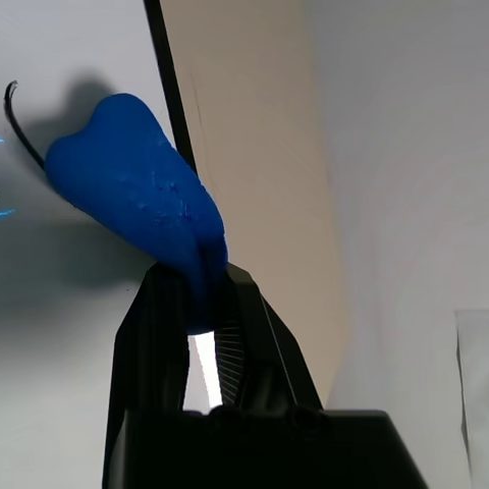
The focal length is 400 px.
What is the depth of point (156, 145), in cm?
11.8
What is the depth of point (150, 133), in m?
0.117
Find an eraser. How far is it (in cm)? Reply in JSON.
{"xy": [133, 187], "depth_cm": 11.6}
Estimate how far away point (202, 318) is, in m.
0.122
